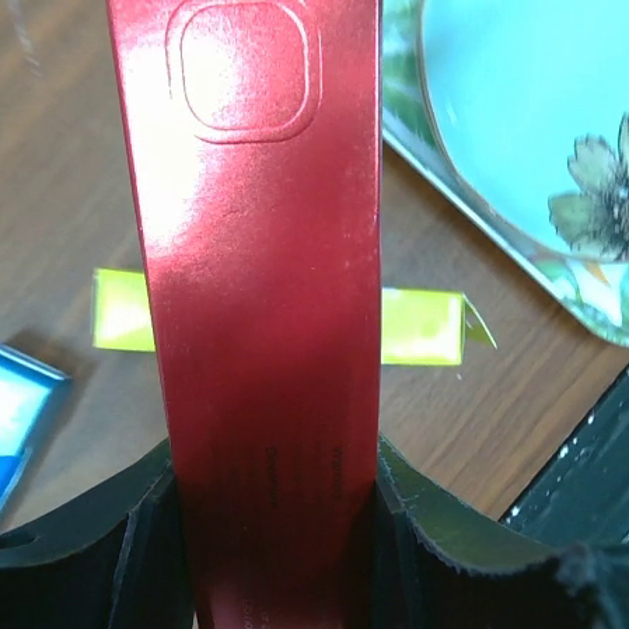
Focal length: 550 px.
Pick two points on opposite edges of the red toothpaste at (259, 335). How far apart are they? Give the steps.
True size ≈ 3.8 cm
Edges: (156, 337), (379, 334)
Apparent size = √((379 − 156)² + (337 − 334)²) = 223 px
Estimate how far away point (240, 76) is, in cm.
7.9
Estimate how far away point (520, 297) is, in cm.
28.9
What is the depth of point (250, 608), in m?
0.110
